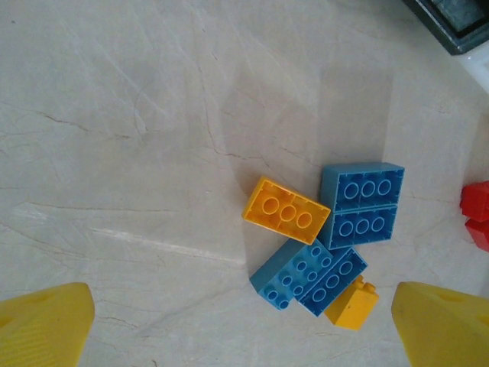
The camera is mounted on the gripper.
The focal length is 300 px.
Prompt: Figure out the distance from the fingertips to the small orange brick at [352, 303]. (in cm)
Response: ~20.0 centimetres

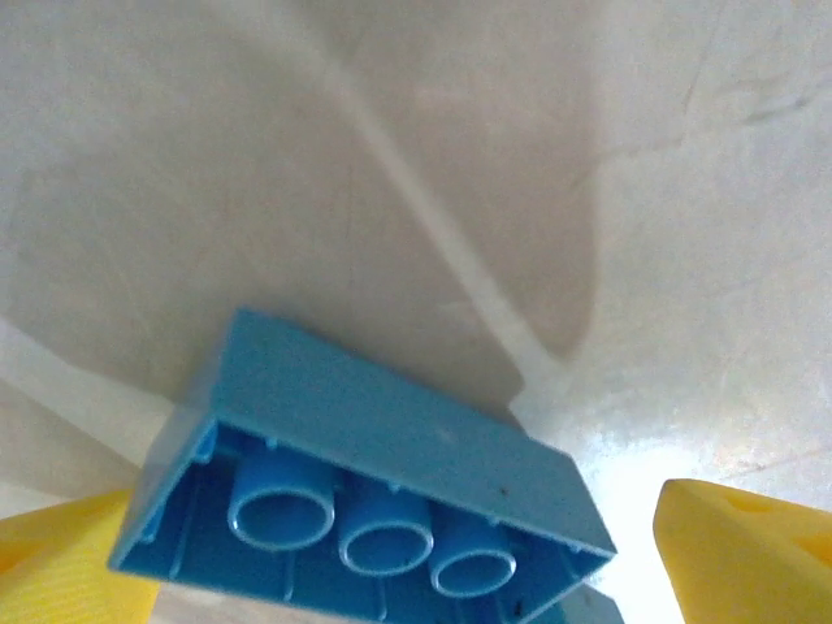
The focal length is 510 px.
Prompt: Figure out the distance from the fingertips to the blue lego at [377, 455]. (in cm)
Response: ~3.3 centimetres

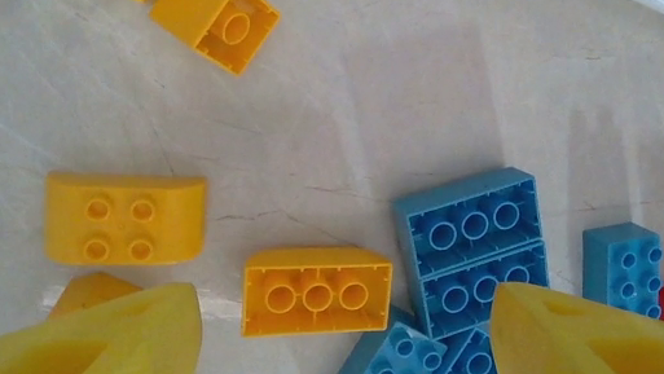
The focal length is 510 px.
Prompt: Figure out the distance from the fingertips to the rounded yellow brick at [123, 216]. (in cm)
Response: ~13.3 centimetres

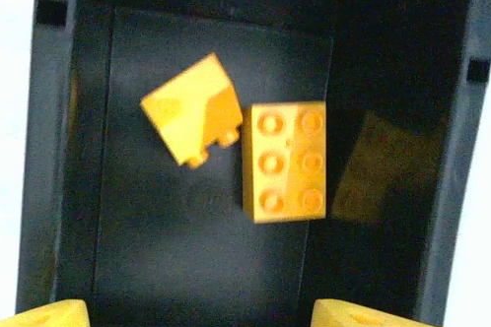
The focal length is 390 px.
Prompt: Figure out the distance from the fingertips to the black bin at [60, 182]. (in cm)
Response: ~4.8 centimetres

